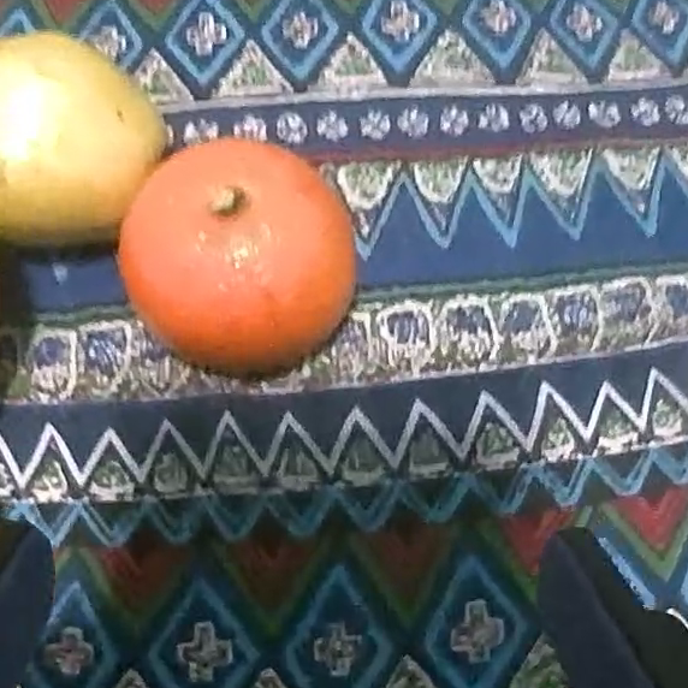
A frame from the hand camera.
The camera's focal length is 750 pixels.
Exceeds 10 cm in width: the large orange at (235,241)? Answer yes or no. no
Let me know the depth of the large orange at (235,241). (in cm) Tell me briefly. About 17.4 cm from the camera.
